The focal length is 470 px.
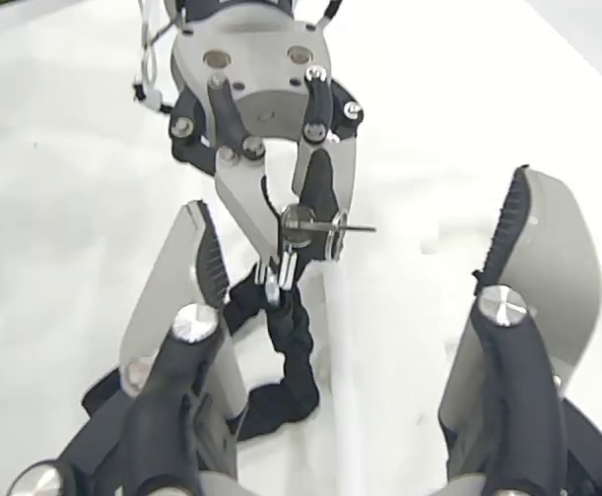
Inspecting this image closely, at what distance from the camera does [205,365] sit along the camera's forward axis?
8.4 cm

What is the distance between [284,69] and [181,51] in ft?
0.150

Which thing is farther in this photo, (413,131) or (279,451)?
(413,131)

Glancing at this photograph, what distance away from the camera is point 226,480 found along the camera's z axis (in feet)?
0.226

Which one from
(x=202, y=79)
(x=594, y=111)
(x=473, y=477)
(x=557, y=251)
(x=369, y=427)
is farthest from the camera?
(x=594, y=111)

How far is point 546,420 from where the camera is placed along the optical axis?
70 mm

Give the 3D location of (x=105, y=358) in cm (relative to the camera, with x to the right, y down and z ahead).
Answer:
(-14.5, 8.1, 37.5)

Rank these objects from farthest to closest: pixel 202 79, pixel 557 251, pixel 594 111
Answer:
pixel 594 111
pixel 202 79
pixel 557 251

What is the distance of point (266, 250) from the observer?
0.193m

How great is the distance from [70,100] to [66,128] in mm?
36

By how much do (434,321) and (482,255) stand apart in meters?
0.061

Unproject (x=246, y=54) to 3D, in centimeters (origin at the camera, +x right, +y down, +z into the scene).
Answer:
(-2.7, -8.9, 21.4)

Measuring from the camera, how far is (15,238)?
0.430m

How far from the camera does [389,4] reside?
0.476 metres

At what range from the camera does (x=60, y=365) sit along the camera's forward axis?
0.379 m

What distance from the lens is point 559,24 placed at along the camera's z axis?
4.031 feet

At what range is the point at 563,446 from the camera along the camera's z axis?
0.226ft

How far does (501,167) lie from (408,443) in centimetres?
20.7

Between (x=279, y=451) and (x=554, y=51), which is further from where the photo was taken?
(x=554, y=51)

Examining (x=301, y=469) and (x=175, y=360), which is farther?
(x=301, y=469)

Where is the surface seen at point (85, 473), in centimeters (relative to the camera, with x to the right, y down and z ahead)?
(-3.4, 3.6, 8.1)

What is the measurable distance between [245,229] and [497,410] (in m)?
0.138
